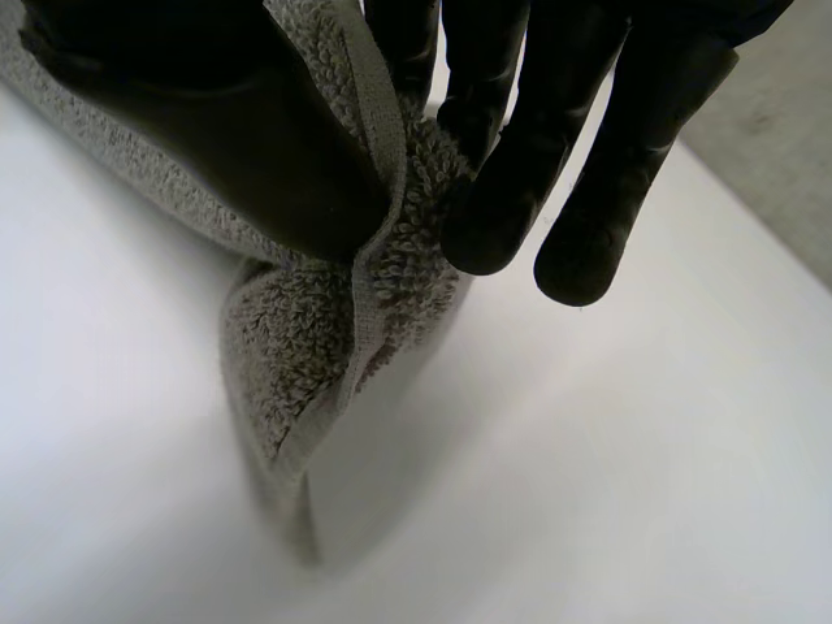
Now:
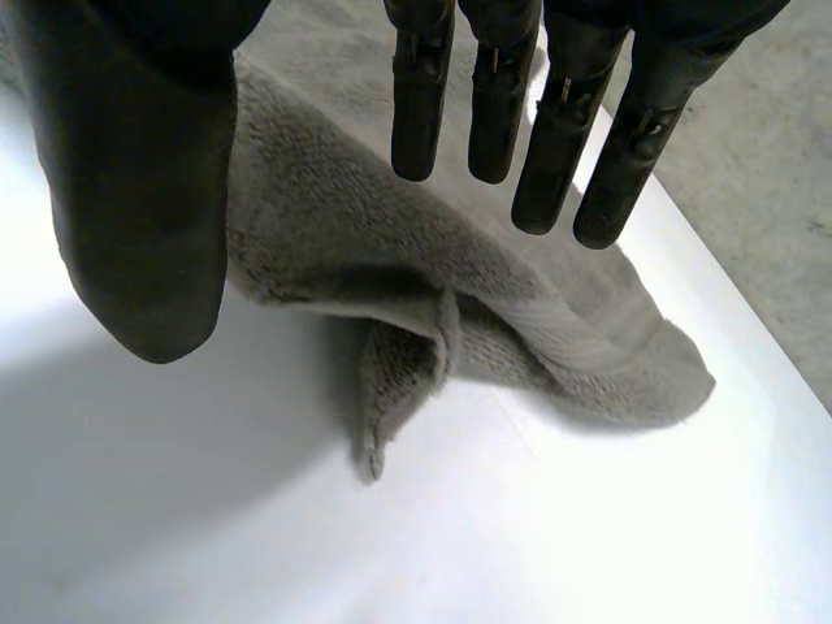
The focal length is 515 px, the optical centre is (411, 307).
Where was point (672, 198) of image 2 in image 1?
[755, 213]
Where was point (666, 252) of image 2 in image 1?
[740, 279]
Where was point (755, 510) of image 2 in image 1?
out of view
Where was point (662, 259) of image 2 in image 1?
[734, 287]
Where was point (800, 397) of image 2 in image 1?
out of view
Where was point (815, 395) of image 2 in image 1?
out of view
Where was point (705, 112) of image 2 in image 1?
[781, 122]
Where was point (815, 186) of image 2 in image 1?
out of view
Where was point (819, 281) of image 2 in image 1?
out of view
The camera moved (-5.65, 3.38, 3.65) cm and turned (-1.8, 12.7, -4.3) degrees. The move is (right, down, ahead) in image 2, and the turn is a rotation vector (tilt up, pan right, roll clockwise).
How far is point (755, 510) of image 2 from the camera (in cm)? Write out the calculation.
Same point in image 1: out of view, so can't triangulate
Depth: about 36.9 cm
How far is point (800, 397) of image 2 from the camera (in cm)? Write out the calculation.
Same point in image 1: out of view, so can't triangulate
Depth: about 58.5 cm
